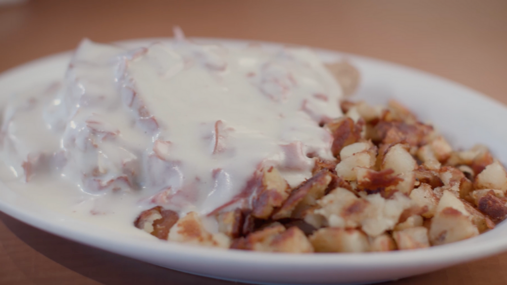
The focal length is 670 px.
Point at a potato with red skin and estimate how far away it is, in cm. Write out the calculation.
Location: (305, 195)
Edge pixels: (273, 219), (331, 173)
Span in pixels = sqrt((331 - 273)^2 + (219 - 173)^2) = 74 px
True span ≈ 3.1 cm
Depth = focal length * true span / span in pixels = 670 * 3.1 / 74 = 28.1 cm
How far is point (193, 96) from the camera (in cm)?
34.6
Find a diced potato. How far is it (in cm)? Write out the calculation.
Location: (278, 240)
Edge pixels: (245, 239), (309, 241)
Span in pixels = sqrt((309 - 245)^2 + (241 - 239)^2) = 64 px
True span ≈ 2.5 cm
Depth = focal length * true span / span in pixels = 670 * 2.5 / 64 = 26.2 cm
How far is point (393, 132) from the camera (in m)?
0.356
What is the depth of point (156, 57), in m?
0.366
